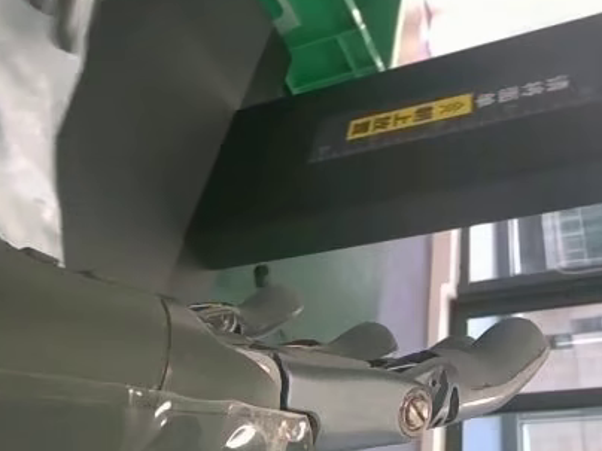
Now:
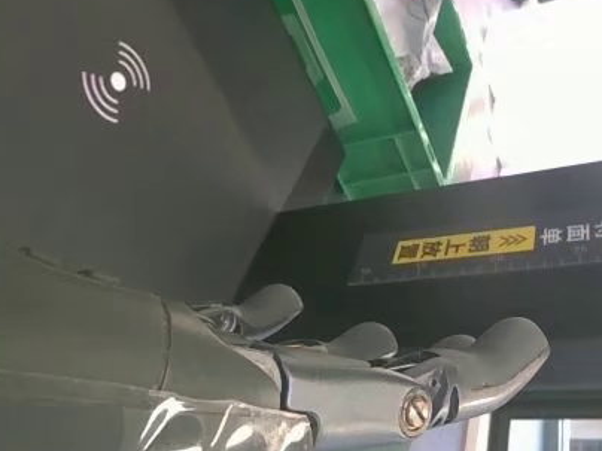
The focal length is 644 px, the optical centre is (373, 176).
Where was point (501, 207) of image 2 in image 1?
[438, 81]
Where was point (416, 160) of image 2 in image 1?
[359, 57]
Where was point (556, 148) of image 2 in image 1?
hidden
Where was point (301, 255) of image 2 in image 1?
[263, 144]
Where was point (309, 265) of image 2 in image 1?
[271, 151]
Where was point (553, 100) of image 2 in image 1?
[489, 10]
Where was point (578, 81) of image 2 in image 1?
out of view
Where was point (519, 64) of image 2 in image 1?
out of view
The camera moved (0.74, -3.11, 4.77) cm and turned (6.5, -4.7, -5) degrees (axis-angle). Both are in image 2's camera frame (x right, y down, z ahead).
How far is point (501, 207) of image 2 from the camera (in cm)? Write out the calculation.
Match in image 1: (438, 81)
Lens distortion: small
Without the rotation = (438, 81) rotated by (-6.5, 4.7, 5) degrees = (496, 162)
Disparity in y = 162 - 207 = -45 px
Pixels from centre = 162 - 176 = -14 px
Depth = (focal length × move down - pixels from centre × move ahead) / disparity = (644 × (-3.11) - (-14) × 4.77) / (-45) = (-2002.84 - (-66.78)) / (-45) = -1936.06 / (-45) = 43.0 cm
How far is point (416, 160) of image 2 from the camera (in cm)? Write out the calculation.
Match in image 1: (359, 57)
Lens distortion: small
Without the rotation = (359, 57) rotated by (-6.5, 4.7, 5) degrees = (419, 133)
Disparity in y = 133 - 160 = -27 px
Pixels from centre = 133 - 176 = -43 px
Depth = (focal length × move down - pixels from centre × move ahead) / disparity = (644 × (-3.11) - (-43) × 4.77) / (-27) = (-2002.84 - (-205.11)) / (-27) = -1797.73 / (-27) = 66.6 cm
